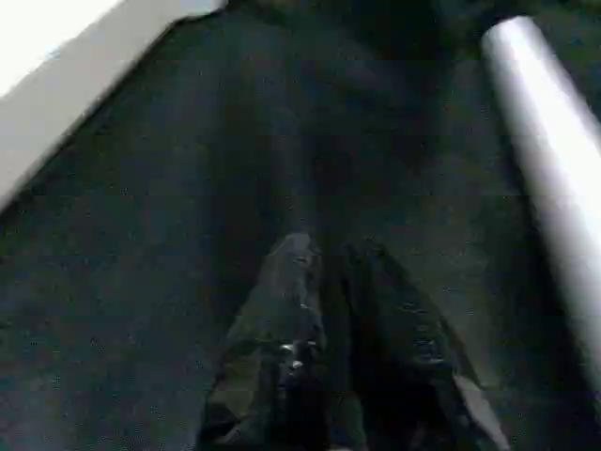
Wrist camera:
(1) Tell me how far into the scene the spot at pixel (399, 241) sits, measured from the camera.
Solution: 16.4 cm.
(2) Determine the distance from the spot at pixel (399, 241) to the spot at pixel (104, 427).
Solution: 12.6 cm.
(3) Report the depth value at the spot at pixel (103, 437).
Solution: 9.5 cm.
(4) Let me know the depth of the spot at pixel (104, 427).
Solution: 9.7 cm.
